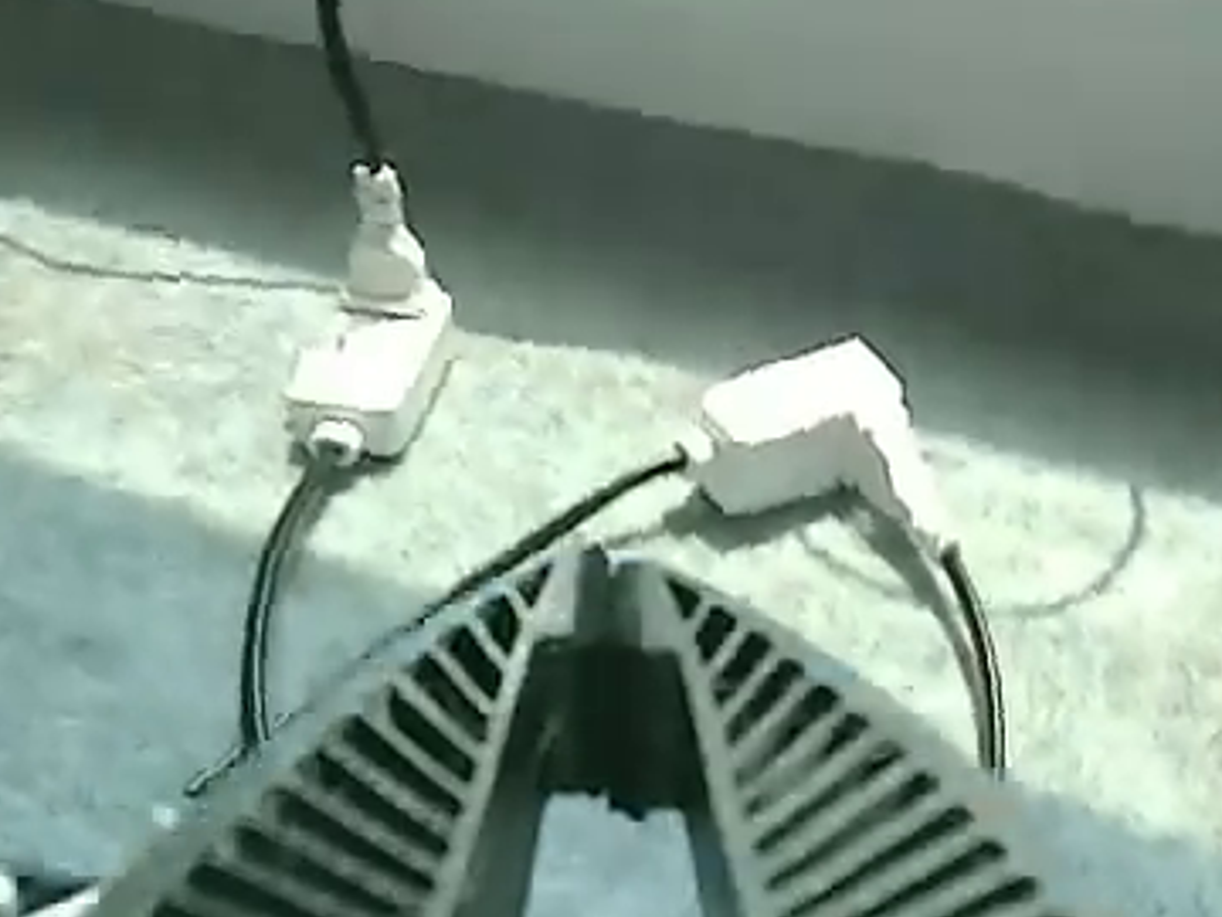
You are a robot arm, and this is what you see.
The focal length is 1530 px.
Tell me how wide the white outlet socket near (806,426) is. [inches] About 1.3 inches
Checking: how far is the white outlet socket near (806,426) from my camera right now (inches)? About 14.0 inches
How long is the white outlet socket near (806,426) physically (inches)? About 2.1 inches
